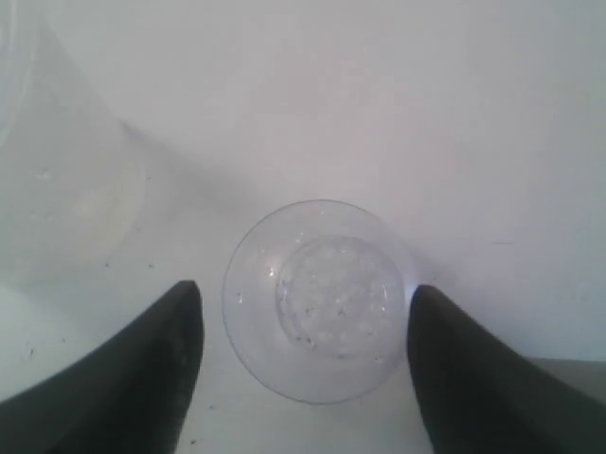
Okay, the spot at pixel (50, 272) versus the spot at pixel (313, 63): which one's closer to the camera? Answer in a sentence. -> Of the spot at pixel (313, 63) and the spot at pixel (50, 272), the one nearer the lens is the spot at pixel (50, 272).
Find the real distance, not the image one, between the spot at pixel (50, 272) and the spot at pixel (537, 181). [centimeters] Answer in a sentence. -> The spot at pixel (50, 272) and the spot at pixel (537, 181) sit about 24.1 centimeters from each other.
Could you work out the distance between the spot at pixel (58, 436) and the spot at pixel (122, 281) (centimeters)? Answer in a sentence. -> The straight-line distance between the spot at pixel (58, 436) and the spot at pixel (122, 281) is 16.6 centimeters.
Kindly provide the distance between the spot at pixel (543, 193) and the spot at pixel (313, 63). [centimeters] Answer in a sentence. -> distance from the spot at pixel (543, 193) to the spot at pixel (313, 63) is roughly 13.7 centimeters
